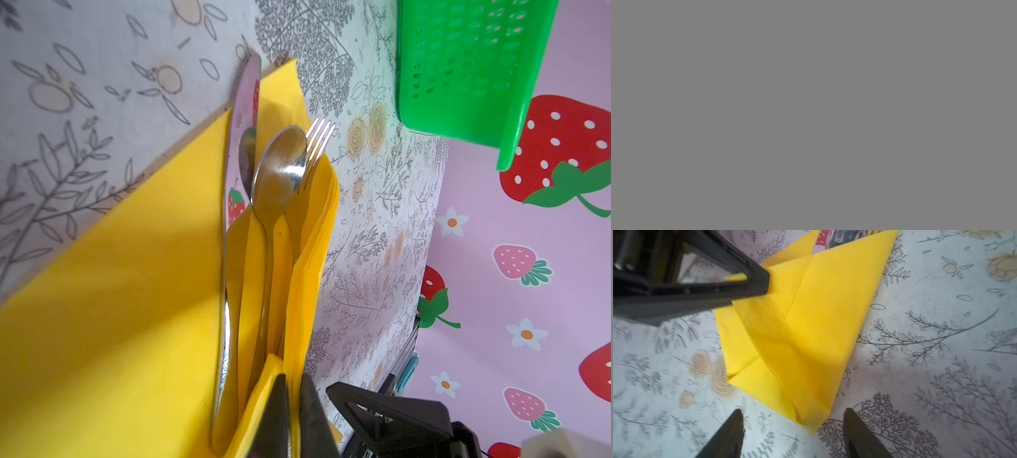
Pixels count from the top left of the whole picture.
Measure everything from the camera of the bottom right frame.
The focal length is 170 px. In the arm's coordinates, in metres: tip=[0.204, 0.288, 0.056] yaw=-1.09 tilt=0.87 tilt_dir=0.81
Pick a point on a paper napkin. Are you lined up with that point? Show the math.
Paper napkin: at (803, 323)
Spot straight below the gripper: (811, 409)
Gap right in the picture ≈ 0.006 m, ignoring height (the point only appears left of the landing spot because of the viewpoint)
Gap up in the picture ≈ 0.057 m
Picture right, in the arm's axes = (cos(yaw), sin(yaw)) = (cos(-1.09), sin(-1.09)) = (0.462, -0.887)
Picture up, in the arm's axes = (-sin(yaw), cos(yaw)) = (0.887, 0.462)
Move = gap right · picture right + gap up · picture up = 0.006 · (0.462, -0.887) + 0.057 · (0.887, 0.462) = (0.053, 0.021) m
New position = tip + move = (0.204, 0.288) + (0.053, 0.021) = (0.257, 0.309) m
Distance to move = √(0.053² + 0.021²) = 0.057 m
Lined up (within 0.02 m)? 0.057 ≥ 0.02, so no
